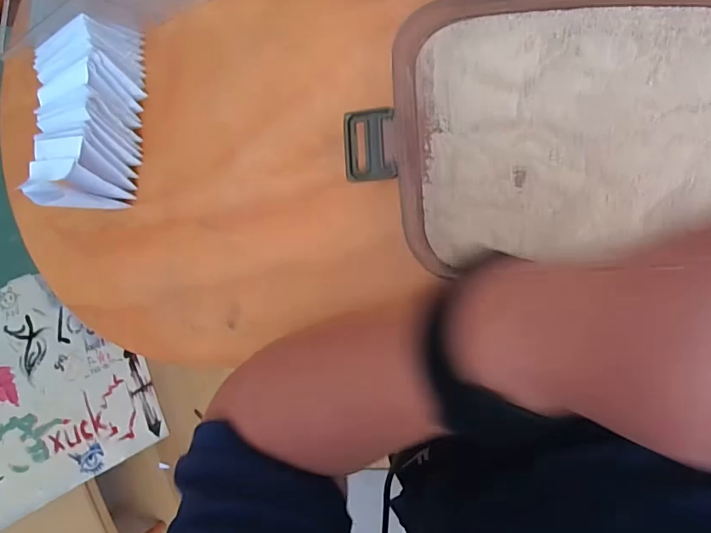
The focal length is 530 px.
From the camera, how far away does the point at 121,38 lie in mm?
359

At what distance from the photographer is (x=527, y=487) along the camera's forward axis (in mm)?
280

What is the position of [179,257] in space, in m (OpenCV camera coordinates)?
(-0.134, -0.007, 0.380)

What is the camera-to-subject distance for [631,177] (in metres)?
0.26

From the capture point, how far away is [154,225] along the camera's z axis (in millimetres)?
391

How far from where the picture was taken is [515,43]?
278mm

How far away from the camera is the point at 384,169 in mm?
287

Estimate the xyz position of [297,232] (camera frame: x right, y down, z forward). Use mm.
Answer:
(-39, -22, 345)

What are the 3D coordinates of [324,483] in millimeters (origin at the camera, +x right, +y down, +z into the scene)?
(-22, 118, 274)

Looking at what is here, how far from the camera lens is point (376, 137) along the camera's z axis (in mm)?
286

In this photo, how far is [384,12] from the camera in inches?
12.19

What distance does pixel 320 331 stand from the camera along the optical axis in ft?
0.85

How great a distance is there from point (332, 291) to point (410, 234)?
8.0 cm
